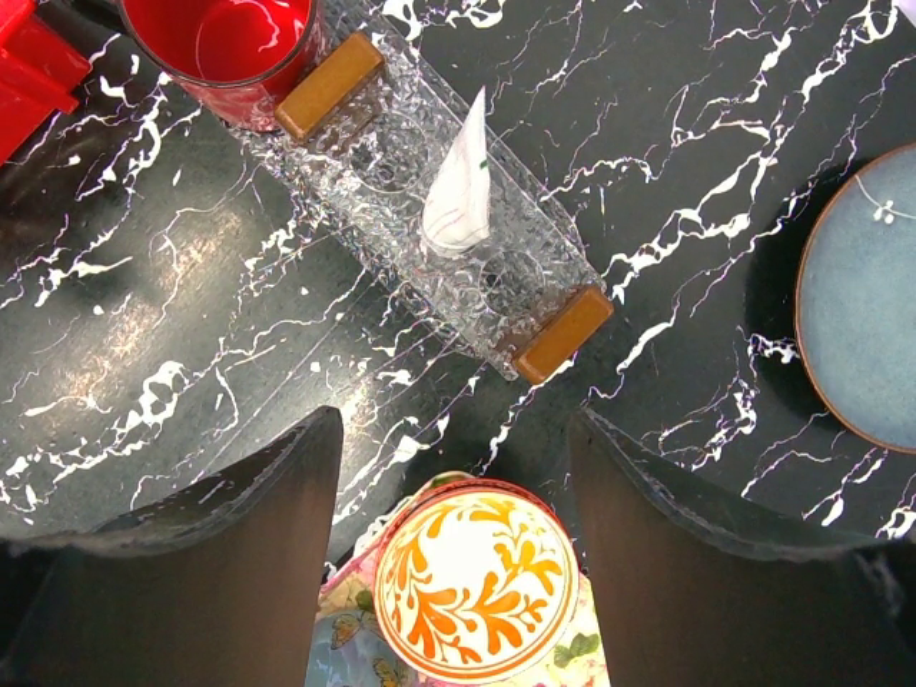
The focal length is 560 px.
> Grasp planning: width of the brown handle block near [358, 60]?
Approx. 2.0 cm.
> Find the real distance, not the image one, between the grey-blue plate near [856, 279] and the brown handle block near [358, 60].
Approx. 35.6 cm.
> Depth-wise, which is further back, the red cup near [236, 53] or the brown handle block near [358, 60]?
The red cup.
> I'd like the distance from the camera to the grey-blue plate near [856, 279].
Approx. 38.6 cm.
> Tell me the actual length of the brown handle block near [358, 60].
Approx. 5.9 cm.
